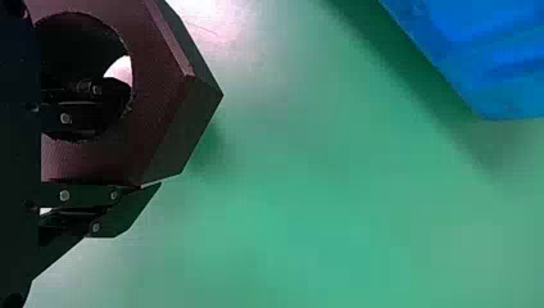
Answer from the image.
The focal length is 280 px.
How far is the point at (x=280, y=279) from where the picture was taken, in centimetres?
Roughly 24.3 centimetres.
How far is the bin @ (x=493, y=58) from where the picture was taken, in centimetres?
Roughly 19.6 centimetres.
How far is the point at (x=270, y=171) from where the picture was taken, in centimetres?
Roughly 23.5 centimetres.
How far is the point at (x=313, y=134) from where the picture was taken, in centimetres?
Roughly 23.9 centimetres.
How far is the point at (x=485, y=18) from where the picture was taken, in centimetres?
Roughly 17.9 centimetres.
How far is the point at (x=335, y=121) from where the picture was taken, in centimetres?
Roughly 24.2 centimetres.
